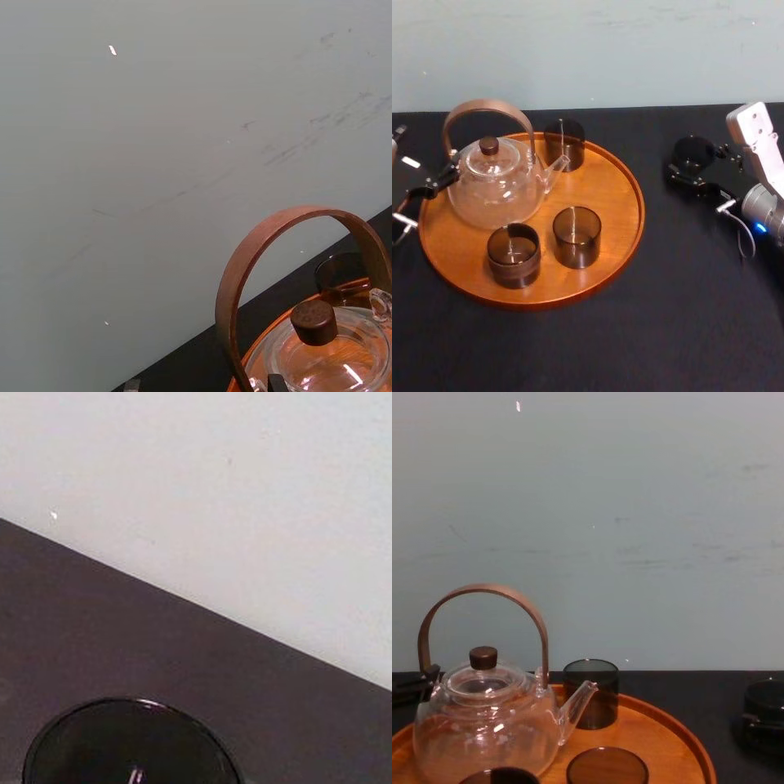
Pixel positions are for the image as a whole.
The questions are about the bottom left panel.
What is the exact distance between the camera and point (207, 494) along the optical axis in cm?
32.4

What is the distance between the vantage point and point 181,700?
27.3 centimetres

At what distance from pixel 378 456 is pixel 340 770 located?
0.153m

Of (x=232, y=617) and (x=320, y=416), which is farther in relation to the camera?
(x=232, y=617)

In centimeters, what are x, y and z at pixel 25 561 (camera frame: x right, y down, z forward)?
(-10.9, -1.8, 33.8)

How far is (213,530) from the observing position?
33.2 cm

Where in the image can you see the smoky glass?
(131, 778)

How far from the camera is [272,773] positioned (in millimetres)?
251

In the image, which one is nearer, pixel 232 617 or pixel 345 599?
pixel 345 599

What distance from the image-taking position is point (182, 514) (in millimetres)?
334

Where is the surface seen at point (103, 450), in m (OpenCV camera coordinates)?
(-0.056, -0.083, 0.334)

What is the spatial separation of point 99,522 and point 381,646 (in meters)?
0.187

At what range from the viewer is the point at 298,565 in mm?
324

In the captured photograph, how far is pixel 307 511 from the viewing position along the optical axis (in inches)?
12.20

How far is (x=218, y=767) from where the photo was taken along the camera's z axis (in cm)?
17.8

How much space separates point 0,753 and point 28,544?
0.174m

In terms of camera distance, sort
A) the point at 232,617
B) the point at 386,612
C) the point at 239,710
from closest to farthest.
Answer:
the point at 239,710 < the point at 386,612 < the point at 232,617

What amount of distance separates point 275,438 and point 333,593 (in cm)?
9.3
